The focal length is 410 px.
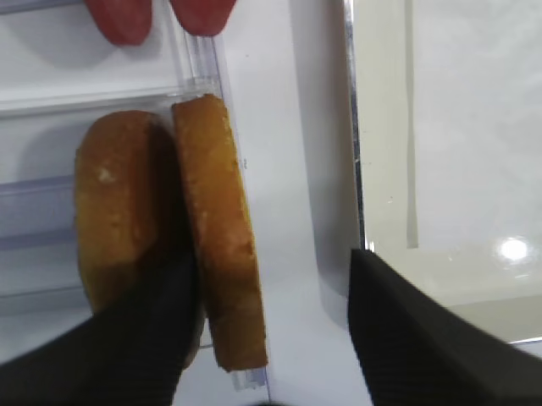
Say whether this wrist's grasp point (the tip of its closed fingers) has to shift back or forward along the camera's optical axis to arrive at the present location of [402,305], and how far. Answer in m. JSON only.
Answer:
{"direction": "back", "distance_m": 0.036}

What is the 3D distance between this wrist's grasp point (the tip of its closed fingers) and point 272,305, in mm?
125

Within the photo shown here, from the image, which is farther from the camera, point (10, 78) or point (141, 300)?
point (10, 78)

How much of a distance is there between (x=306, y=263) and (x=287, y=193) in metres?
0.043

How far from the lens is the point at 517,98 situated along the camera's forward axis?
0.202 m

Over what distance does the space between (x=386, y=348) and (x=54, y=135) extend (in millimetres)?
182

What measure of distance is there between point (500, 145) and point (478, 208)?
3.5cm

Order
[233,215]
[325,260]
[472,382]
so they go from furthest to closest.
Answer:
[325,260] > [233,215] > [472,382]

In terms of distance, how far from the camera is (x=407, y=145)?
0.208 metres

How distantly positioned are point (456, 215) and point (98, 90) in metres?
0.190

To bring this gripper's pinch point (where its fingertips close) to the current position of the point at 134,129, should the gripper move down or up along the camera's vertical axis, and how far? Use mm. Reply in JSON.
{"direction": "up", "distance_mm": 45}

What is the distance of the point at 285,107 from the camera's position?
0.664 feet

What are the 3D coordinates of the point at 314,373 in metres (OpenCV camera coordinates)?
(0.026, 0.116, 0.255)

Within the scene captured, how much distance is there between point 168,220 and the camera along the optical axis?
0.441 feet

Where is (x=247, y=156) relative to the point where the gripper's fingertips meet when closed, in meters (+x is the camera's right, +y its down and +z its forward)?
(-0.013, -0.042, 0.089)

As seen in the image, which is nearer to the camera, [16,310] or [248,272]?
[248,272]

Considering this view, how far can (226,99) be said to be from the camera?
0.657ft

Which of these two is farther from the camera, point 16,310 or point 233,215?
point 16,310

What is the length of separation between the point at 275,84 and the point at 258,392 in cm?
18.7

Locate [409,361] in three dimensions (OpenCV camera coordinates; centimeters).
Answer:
(2.5, 3.2, 7.5)

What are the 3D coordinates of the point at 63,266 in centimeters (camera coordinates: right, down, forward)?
(-11.2, 4.5, 22.5)

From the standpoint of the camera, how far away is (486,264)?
0.757ft

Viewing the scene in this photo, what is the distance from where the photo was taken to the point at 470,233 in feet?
0.737

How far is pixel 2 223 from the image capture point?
0.709ft

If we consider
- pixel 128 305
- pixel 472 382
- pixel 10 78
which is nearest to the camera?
pixel 472 382

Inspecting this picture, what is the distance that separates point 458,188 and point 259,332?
0.470 feet

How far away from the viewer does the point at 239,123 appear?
204 mm
